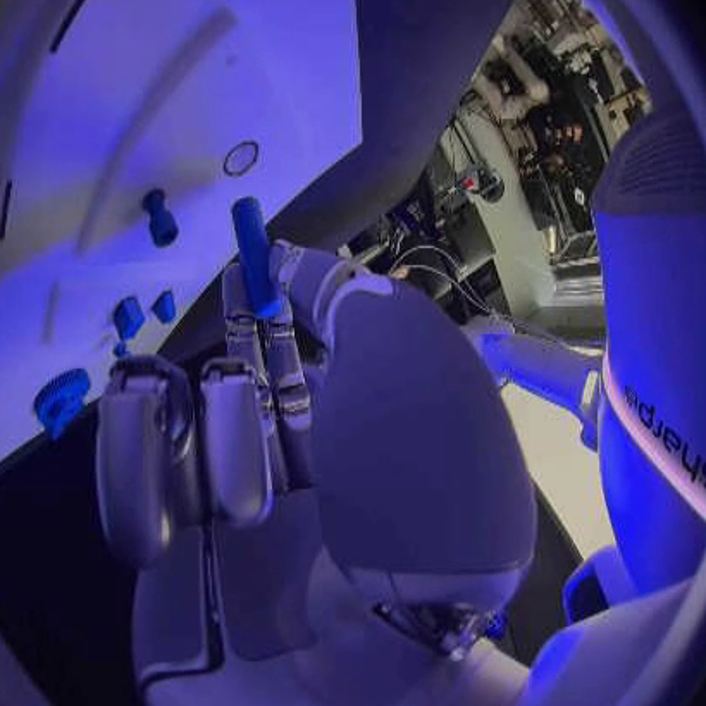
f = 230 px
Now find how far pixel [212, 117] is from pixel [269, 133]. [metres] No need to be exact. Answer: Around 0.04 metres
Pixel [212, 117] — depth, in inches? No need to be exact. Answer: Around 3 inches
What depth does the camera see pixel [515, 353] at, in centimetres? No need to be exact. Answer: Around 43 centimetres
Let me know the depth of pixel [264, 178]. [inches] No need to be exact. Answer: Around 5 inches
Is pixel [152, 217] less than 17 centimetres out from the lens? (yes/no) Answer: Yes
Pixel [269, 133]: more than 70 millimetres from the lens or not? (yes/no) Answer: Yes
